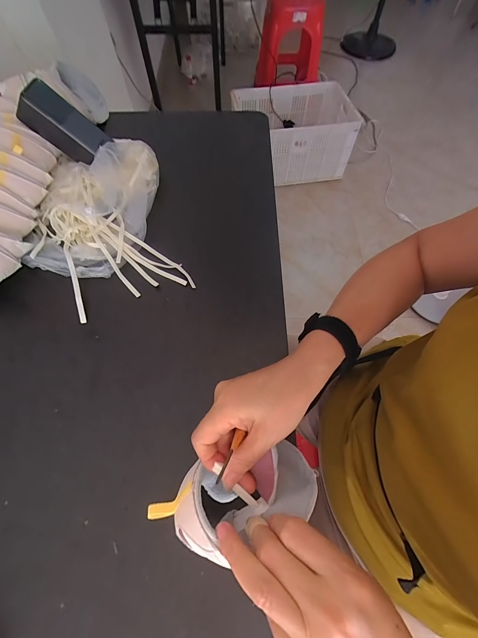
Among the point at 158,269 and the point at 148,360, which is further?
the point at 158,269

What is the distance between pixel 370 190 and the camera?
1.44 metres

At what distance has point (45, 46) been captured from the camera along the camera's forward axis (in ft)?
2.33

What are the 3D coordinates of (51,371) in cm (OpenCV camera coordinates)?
(-24.0, 6.7, 35.2)

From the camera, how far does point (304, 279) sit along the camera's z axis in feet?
4.08

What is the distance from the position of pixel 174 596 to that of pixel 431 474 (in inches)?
10.11

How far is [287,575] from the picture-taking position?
178 millimetres

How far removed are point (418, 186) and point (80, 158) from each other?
1.51 m

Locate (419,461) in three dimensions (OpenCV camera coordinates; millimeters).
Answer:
(157, 124, 240)

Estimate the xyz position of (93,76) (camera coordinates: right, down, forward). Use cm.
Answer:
(-59.3, -98.5, 111.9)

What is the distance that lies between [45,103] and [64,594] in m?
0.63

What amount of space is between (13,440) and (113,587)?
0.19m

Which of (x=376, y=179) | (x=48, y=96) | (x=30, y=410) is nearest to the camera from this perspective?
(x=30, y=410)

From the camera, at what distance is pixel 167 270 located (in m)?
0.42

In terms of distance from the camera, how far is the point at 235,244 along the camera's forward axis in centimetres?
64.5

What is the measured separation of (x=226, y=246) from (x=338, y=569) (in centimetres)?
58.8

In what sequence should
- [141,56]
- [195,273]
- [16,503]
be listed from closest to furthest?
[16,503] → [195,273] → [141,56]

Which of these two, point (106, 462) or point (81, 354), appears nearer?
point (106, 462)

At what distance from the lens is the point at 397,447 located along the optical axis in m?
0.27

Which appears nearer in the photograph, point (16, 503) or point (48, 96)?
point (16, 503)

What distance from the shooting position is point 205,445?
0.776 feet

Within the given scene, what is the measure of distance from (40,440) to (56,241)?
0.29m

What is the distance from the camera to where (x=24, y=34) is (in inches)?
27.38
